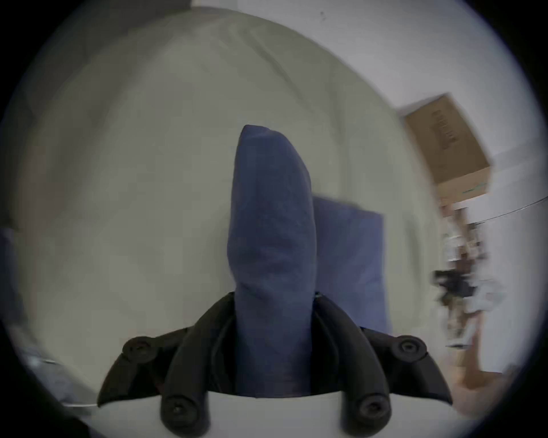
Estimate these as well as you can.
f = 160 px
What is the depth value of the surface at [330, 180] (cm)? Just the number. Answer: 20.9
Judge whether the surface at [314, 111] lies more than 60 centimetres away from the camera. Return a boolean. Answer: false
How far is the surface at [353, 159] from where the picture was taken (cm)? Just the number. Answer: 24.8
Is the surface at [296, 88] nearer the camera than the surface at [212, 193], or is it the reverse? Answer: surface at [212, 193]
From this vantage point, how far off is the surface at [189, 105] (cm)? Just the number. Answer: 14.6
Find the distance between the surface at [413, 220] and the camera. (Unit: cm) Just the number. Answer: 34.3
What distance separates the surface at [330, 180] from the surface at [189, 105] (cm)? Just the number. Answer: 20.7
